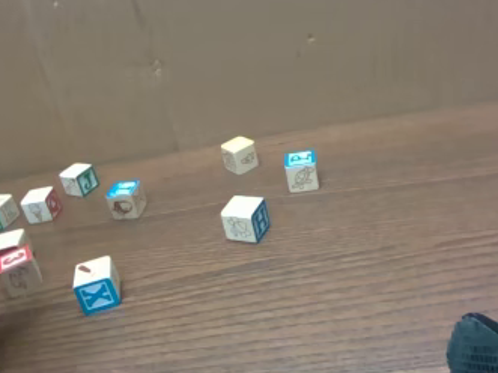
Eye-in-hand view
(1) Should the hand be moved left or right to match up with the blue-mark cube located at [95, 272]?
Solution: Left, no doubt.
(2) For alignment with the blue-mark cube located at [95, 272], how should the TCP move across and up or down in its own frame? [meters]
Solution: Move 0.101 meters to the left and 0.179 meters down.
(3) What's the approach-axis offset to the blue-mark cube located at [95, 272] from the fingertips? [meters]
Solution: Roughly 0.250 meters ahead of the tips.
